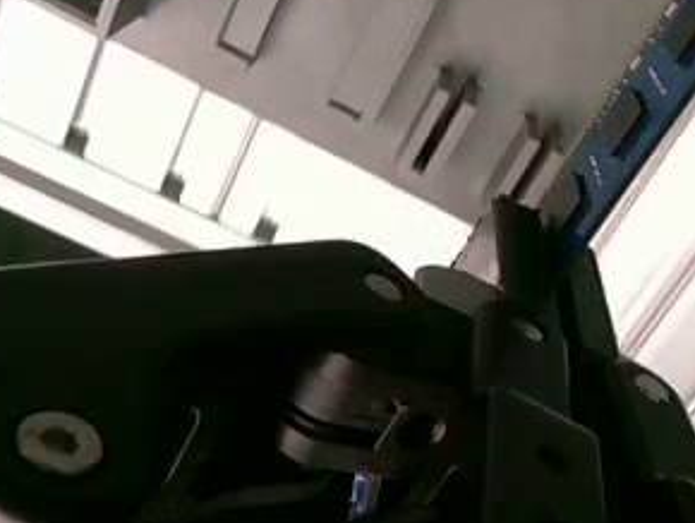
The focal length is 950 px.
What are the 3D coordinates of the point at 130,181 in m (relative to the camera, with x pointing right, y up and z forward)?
(-0.084, 0.031, 0.393)

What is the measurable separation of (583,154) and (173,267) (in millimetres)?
81

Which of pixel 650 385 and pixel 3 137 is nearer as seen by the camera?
pixel 650 385

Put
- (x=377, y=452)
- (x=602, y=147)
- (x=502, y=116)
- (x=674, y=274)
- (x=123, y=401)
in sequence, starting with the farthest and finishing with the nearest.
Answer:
1. (x=674, y=274)
2. (x=502, y=116)
3. (x=602, y=147)
4. (x=377, y=452)
5. (x=123, y=401)

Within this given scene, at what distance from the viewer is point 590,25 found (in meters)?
0.33

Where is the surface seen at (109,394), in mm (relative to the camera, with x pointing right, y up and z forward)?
(-20, -11, 81)

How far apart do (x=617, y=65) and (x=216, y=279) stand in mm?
272

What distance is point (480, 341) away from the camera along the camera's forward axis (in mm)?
114

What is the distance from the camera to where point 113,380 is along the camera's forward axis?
0.272ft

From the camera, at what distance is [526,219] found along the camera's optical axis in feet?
0.51

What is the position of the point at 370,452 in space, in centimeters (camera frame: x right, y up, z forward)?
(0.3, -2.2, 10.7)

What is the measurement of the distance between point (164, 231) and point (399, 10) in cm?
13.7

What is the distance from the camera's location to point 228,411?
0.335 ft

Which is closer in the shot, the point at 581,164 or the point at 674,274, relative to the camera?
the point at 581,164

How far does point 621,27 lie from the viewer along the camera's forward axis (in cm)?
33.3

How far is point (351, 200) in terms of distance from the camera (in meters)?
0.38

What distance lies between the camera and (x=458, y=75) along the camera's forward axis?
13.72 inches

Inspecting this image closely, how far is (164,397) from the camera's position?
85mm

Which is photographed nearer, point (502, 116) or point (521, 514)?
point (521, 514)

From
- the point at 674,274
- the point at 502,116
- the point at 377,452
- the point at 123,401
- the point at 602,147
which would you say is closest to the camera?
the point at 123,401

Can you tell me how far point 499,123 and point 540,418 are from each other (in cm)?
26.9

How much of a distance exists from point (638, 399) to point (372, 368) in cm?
3.9

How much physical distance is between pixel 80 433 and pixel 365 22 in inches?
11.24
